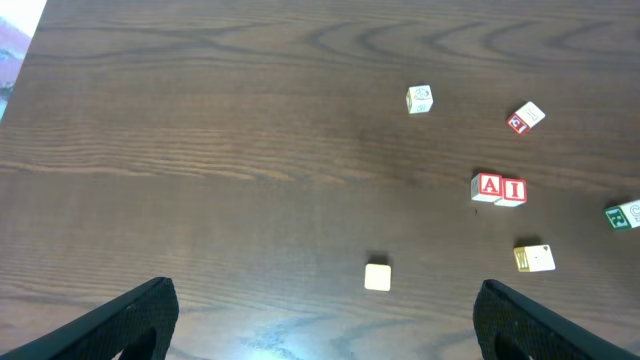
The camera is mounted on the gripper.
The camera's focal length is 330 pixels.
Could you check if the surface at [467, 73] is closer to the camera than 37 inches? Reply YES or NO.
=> YES
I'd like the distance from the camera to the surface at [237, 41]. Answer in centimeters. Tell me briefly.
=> The distance from the camera to the surface at [237, 41] is 56.1 centimeters.
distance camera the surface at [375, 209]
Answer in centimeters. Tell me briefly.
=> The camera is separated from the surface at [375, 209] by 45.8 centimeters.
